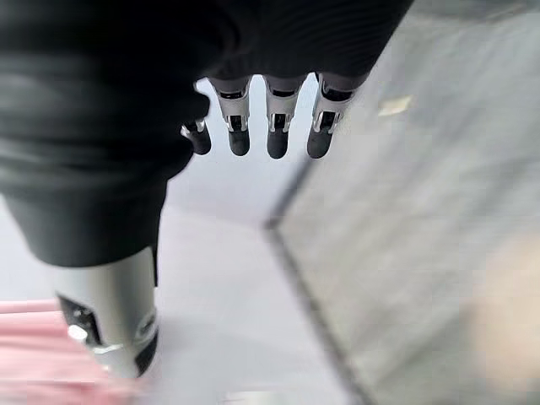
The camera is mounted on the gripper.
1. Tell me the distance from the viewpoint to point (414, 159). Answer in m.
0.794 m.
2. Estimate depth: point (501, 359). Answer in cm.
52.8 cm.
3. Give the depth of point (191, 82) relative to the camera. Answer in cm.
6.0 cm.
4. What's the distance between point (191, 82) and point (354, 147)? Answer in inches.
40.9 in.
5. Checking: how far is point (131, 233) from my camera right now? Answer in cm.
6.2 cm.
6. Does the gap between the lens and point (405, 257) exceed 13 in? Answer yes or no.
Yes.
